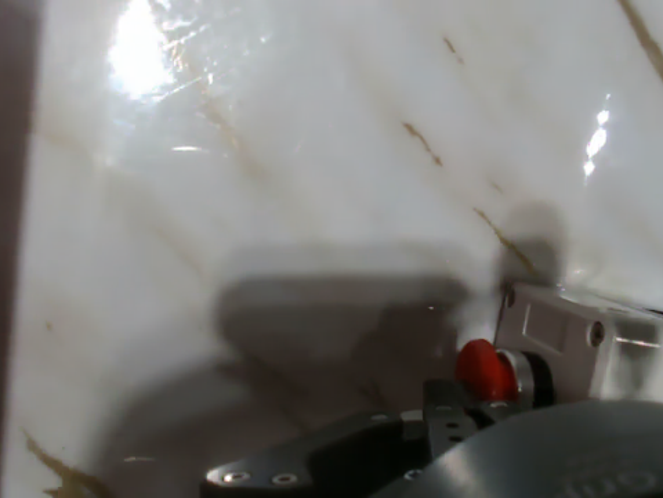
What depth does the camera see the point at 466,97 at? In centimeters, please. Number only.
23.8
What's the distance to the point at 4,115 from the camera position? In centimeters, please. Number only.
21.1
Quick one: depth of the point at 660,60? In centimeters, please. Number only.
25.0
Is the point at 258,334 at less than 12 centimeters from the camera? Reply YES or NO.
NO
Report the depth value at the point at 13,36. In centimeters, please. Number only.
20.8
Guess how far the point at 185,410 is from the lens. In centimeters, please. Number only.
23.3
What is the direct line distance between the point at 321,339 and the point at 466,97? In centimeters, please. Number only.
10.8
